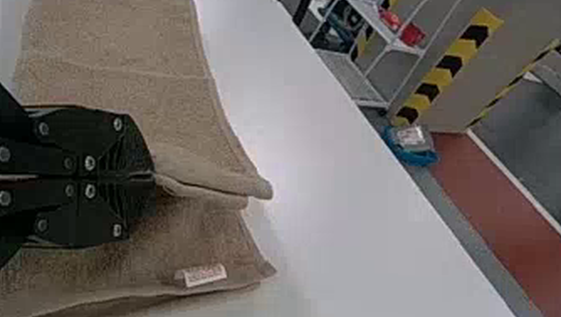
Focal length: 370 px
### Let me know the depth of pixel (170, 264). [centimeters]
24.0 centimeters

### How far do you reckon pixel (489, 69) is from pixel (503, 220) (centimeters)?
92.5 centimeters

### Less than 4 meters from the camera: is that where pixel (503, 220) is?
yes

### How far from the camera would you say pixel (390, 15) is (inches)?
85.1 inches

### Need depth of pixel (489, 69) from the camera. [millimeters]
2265 millimeters

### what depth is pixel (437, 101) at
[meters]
2.303 meters

